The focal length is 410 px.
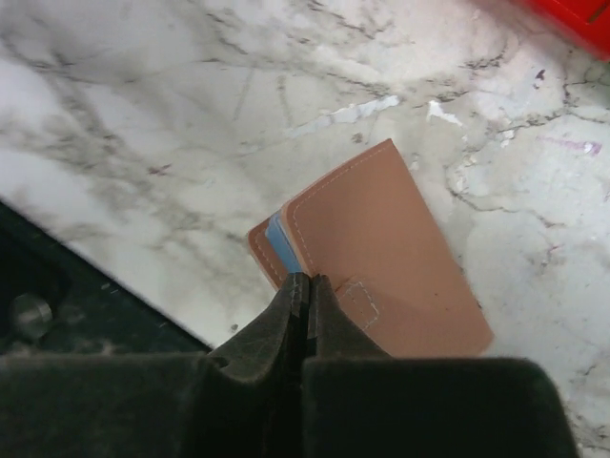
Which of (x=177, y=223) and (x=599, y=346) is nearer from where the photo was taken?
(x=599, y=346)

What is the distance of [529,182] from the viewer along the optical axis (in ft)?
0.595

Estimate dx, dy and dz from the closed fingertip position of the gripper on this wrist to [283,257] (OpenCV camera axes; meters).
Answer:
(-0.011, -0.009, 0.012)

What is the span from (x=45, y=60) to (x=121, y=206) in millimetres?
97

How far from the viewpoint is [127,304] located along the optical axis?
262 millimetres

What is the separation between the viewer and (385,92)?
19.5cm

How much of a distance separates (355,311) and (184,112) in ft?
0.481

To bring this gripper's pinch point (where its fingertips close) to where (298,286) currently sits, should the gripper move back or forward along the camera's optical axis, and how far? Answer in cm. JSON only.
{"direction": "back", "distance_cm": 2.2}

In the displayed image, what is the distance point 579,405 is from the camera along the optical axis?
0.189 meters

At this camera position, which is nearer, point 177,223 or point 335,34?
point 335,34

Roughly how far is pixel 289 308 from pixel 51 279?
22.8 centimetres

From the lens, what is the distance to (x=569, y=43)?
168 millimetres

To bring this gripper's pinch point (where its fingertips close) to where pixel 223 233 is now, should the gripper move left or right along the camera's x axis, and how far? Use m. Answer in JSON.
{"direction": "left", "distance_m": 0.048}

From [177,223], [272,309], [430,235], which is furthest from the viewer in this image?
[177,223]

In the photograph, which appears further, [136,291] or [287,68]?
[136,291]

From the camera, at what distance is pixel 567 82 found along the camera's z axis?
17.1 centimetres

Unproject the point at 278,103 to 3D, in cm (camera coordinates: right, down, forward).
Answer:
(-1.3, -6.4, 21.1)

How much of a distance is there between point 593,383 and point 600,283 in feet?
0.159

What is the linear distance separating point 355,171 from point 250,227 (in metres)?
0.084

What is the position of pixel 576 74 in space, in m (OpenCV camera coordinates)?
(0.116, -0.066, 0.169)

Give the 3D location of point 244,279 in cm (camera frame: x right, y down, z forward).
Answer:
(-3.4, 2.8, 23.4)

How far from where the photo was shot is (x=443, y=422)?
0.030 metres

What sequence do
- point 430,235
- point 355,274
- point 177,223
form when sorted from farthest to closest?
point 177,223
point 430,235
point 355,274

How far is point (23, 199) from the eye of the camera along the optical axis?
0.898 ft

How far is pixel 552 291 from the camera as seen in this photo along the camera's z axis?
18.6cm

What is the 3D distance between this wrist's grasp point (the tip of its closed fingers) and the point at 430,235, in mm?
63

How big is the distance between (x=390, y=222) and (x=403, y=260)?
0.054 ft
